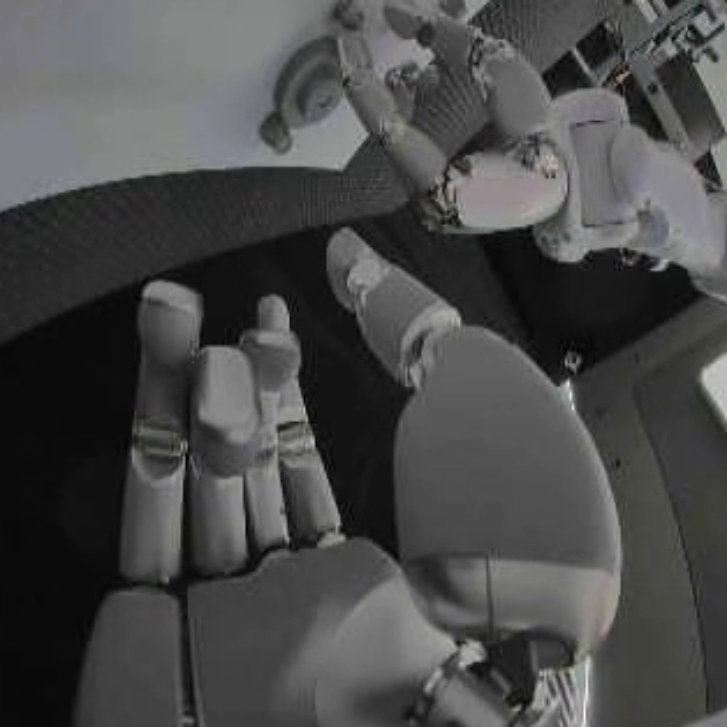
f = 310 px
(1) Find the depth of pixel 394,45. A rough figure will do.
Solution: 8 in from the camera.
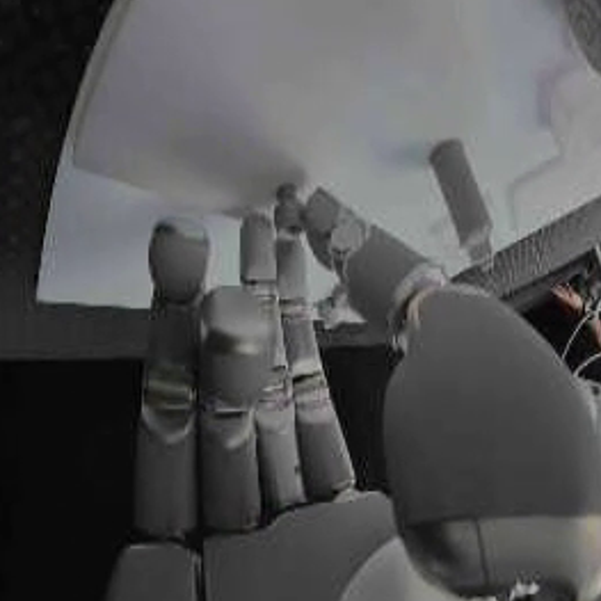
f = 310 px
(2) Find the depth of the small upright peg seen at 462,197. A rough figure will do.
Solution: 4 in from the camera.
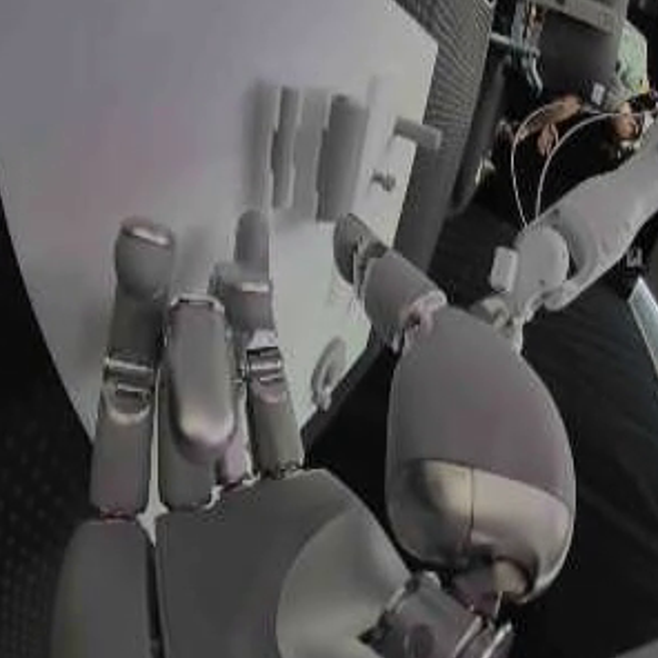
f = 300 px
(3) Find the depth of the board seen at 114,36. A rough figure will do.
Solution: 2 in from the camera.
